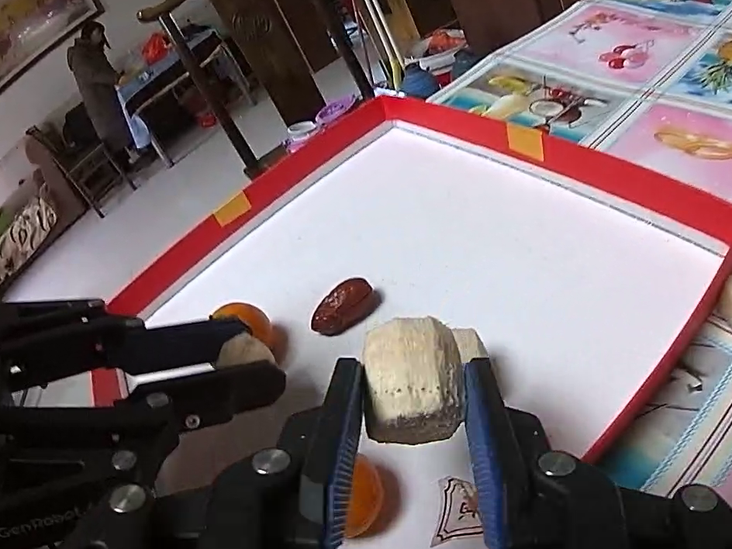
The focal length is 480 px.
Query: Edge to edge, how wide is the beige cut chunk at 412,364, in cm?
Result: 2.3 centimeters
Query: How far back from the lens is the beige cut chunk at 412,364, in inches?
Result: 4.4 inches
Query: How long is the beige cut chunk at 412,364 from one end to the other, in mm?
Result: 32 millimeters
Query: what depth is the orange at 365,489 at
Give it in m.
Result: 0.137 meters
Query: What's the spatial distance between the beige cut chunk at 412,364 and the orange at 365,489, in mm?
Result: 56 millimeters
